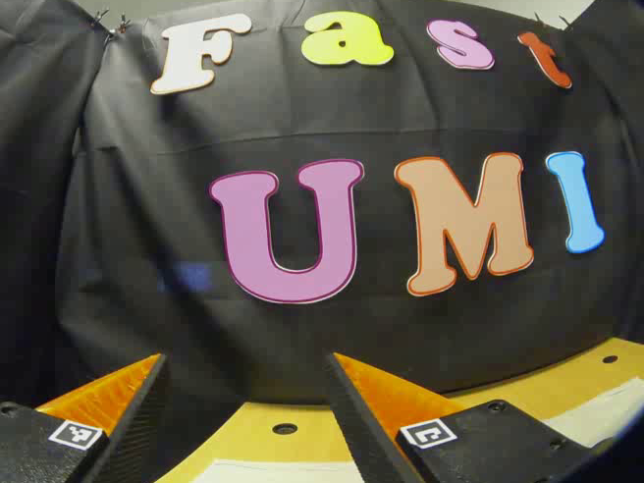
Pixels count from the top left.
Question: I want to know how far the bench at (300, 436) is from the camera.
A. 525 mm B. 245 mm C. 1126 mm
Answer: A

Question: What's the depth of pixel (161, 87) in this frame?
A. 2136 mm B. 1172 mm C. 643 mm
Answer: C

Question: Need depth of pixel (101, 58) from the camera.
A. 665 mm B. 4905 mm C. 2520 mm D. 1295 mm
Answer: A

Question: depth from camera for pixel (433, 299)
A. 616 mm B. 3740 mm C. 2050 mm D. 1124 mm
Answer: A

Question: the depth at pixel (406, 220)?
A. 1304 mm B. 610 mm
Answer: B

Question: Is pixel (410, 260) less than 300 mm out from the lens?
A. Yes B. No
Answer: B

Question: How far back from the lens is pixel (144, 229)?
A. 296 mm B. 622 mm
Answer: B

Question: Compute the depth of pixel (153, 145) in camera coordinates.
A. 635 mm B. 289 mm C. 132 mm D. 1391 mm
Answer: A

